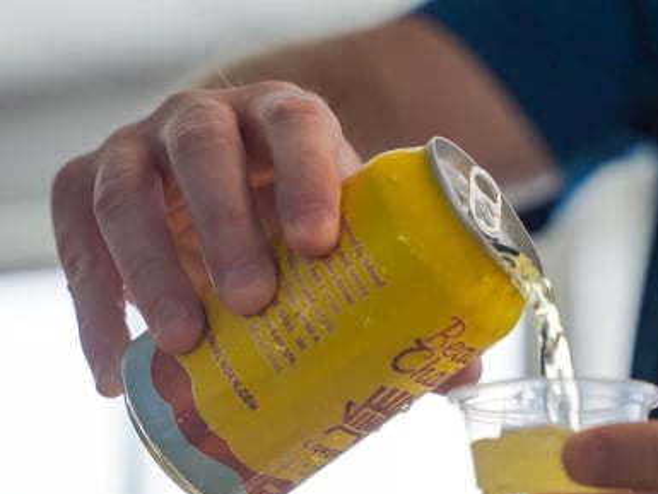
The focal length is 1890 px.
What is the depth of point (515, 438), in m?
0.532
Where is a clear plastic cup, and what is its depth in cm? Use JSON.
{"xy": [540, 429], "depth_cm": 52.9}
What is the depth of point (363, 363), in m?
0.546
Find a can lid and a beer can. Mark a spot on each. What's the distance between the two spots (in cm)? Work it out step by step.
Can lid: at (481, 202), depth ≈ 56.0 cm
Beer can: at (335, 332), depth ≈ 54.3 cm
Difference across the image ≈ 5.7 cm
Depth difference = 56.0 - 54.3 = 1.7 cm
Total distance = √(difference across the image² + depth difference²) = √(5.7² + 1.7²) = 5.9 cm
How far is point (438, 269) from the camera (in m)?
0.538
